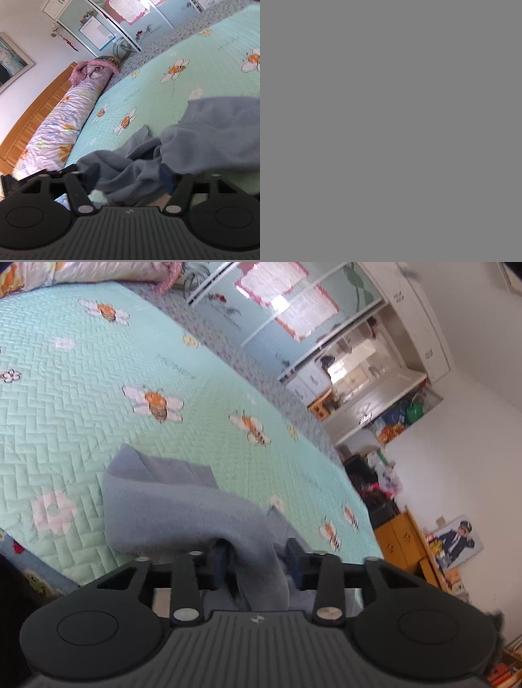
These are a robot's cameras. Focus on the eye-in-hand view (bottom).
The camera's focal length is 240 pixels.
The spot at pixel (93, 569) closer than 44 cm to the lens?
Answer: yes
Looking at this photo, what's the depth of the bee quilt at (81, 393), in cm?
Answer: Around 27.8 cm.
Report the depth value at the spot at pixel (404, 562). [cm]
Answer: Its depth is about 135.4 cm.
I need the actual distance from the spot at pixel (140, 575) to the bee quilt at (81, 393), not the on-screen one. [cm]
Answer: Somewhere around 34.6 cm.
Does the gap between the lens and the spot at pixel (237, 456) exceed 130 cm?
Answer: no
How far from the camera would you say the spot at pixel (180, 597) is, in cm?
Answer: About 6.7 cm.
